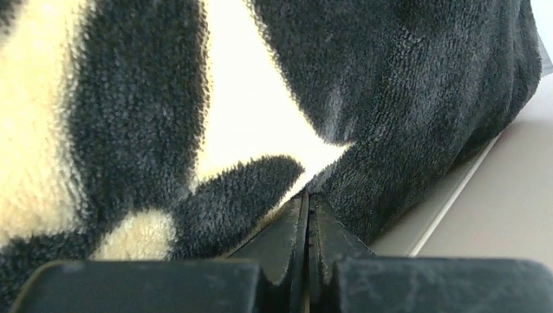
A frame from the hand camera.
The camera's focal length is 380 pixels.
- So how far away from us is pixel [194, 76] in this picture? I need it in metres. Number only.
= 0.072
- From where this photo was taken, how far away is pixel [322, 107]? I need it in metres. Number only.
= 0.102
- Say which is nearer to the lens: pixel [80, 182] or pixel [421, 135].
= pixel [80, 182]
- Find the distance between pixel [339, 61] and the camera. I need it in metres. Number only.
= 0.098
